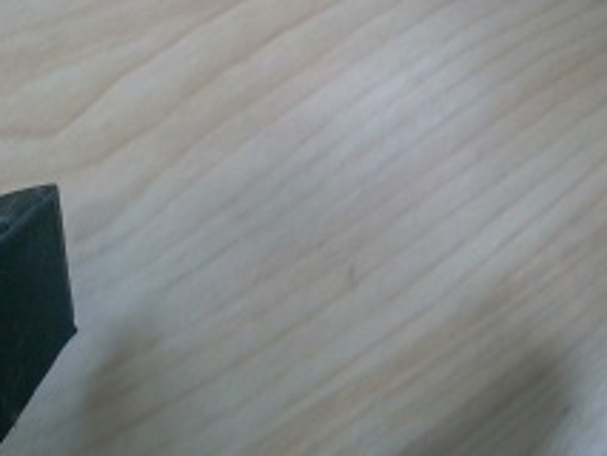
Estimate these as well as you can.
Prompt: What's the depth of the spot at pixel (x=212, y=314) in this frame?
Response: 11.3 centimeters

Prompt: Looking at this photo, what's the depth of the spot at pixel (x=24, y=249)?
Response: 7.8 centimeters

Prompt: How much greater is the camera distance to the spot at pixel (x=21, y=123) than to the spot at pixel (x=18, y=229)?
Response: 5.1 centimeters

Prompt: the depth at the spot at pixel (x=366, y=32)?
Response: 14.1 centimeters

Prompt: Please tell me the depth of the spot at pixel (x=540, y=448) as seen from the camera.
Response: 10.6 centimeters

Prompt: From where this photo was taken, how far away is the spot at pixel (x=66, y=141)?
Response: 12.6 centimeters

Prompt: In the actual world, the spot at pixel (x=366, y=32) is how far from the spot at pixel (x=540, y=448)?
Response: 9.3 centimeters

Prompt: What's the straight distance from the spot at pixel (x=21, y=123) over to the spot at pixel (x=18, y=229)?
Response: 6.0 centimeters

